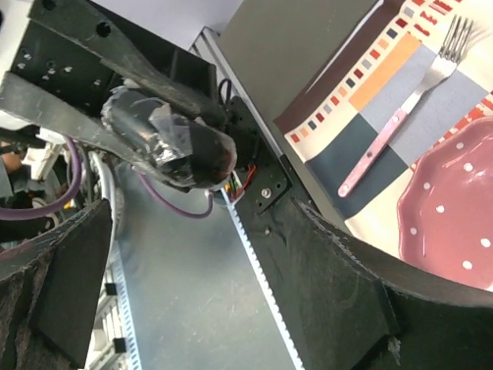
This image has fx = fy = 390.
Q: Should the TCP slide left or right to align with the pink dotted plate @ column 460, row 205? Answer in JSON.
A: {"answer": "right"}
Q: Compute the distance along the gripper's forward axis from the finger tips to the pink dotted plate @ column 460, row 205. [centimeters] Roughly is fine. Answer in JSON.
A: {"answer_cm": 10}
